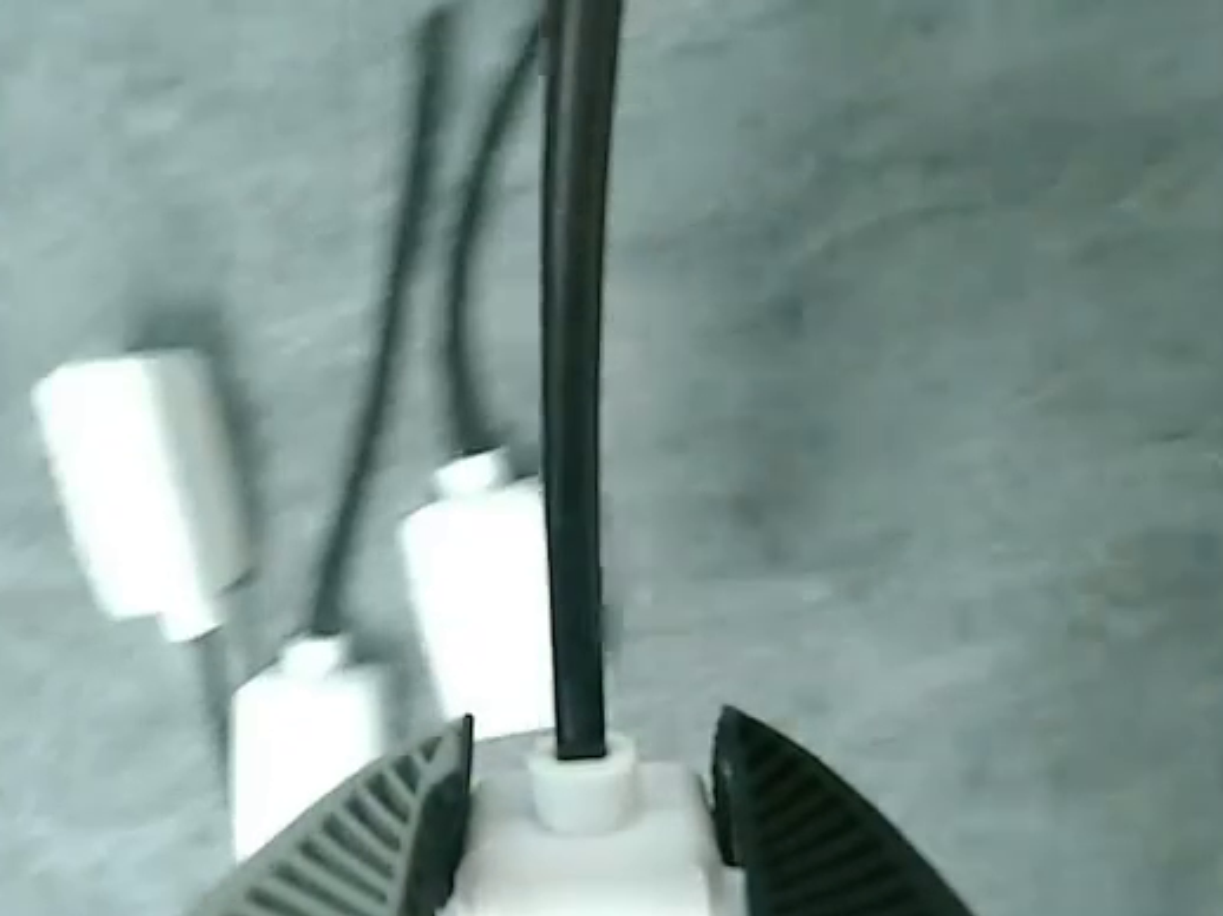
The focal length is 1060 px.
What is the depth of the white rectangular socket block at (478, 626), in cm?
21.7
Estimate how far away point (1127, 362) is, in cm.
21.1
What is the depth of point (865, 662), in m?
0.229
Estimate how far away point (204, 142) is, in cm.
20.9
